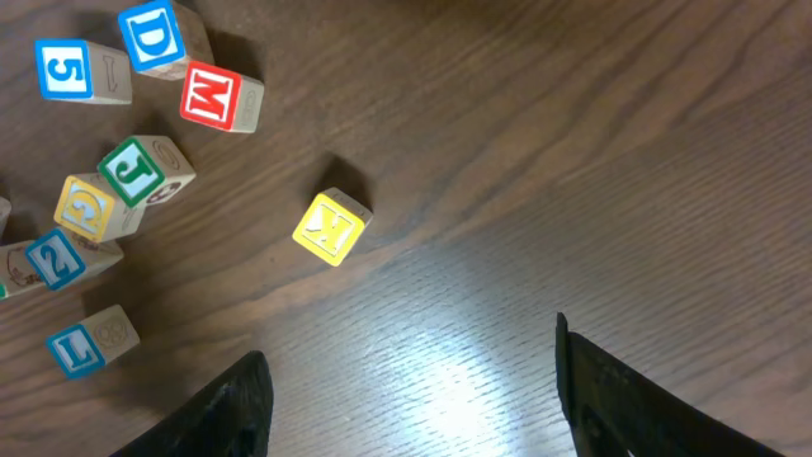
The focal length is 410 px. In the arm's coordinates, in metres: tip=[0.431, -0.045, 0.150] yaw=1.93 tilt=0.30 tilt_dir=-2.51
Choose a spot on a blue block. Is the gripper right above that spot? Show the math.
Blue block: pixel (147, 23)
Going straight down, the gripper lands at: (424, 247)
Offset right in the image ≈ -0.143 m
Offset up in the image ≈ 0.122 m
Image right, in the arm's axes = (cos(yaw), sin(yaw)) = (cos(1.93), sin(1.93)) = (-0.352, 0.936)
Image up, in the arm's axes = (-sin(yaw), cos(yaw)) = (-0.936, -0.352)
Move = offset right · image right + offset up · image up = -0.143 · (-0.352, 0.936) + 0.122 · (-0.936, -0.352) = (-0.064, -0.177) m
Target = tip + move = (0.431, -0.045) + (-0.064, -0.177) = (0.367, -0.222) m
Distance to move = √((-0.064)² + (-0.177)²) = 0.188 m
Lined up (within 0.02 m)? 0.188 ≥ 0.02, so no
